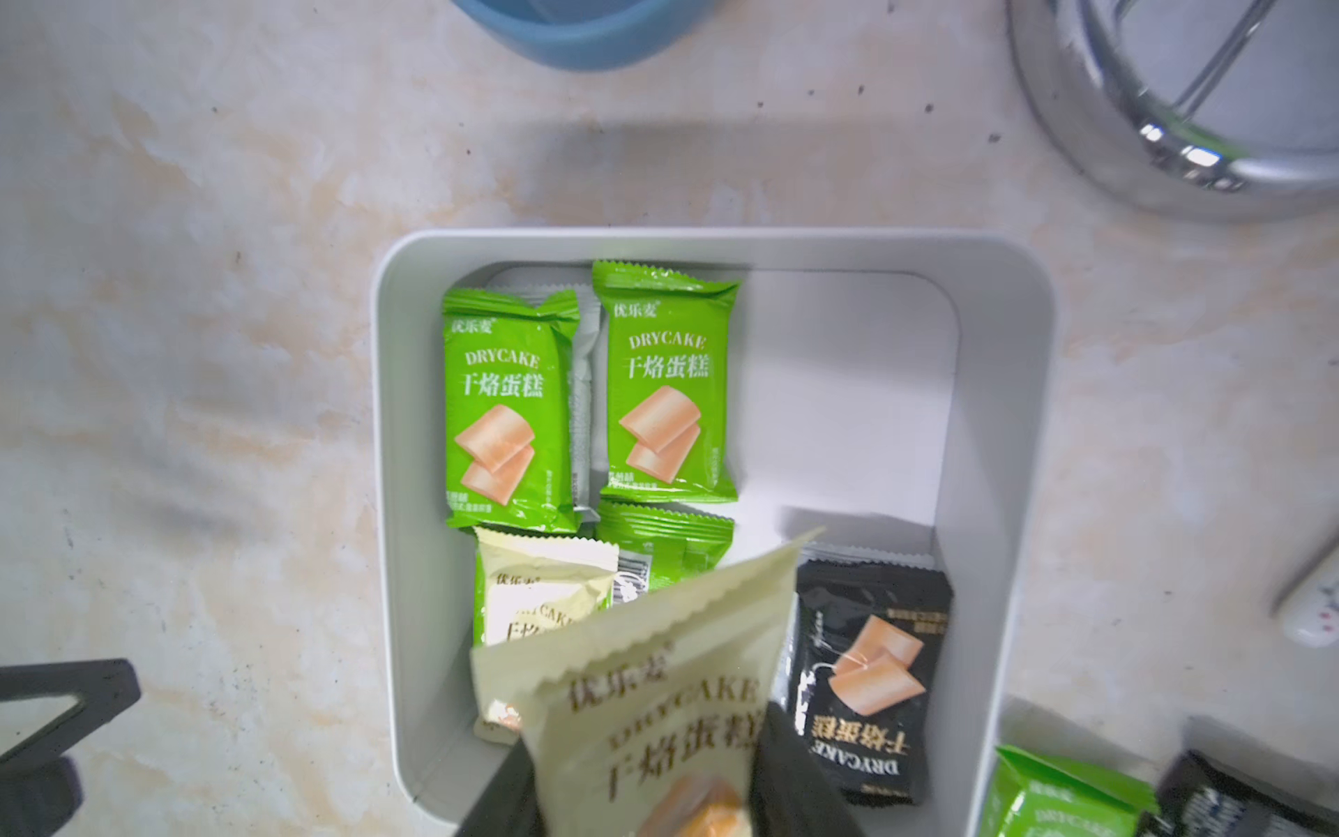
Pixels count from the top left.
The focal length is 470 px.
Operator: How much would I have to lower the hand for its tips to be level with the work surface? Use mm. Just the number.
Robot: 99
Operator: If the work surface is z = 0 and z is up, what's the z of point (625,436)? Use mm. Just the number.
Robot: 23
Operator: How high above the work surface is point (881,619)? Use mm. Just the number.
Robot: 35
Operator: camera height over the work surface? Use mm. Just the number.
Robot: 184
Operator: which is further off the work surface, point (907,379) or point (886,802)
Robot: point (886,802)
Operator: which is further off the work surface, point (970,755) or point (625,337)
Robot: point (970,755)
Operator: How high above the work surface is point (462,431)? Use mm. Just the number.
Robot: 36
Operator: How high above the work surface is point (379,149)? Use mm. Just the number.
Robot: 0
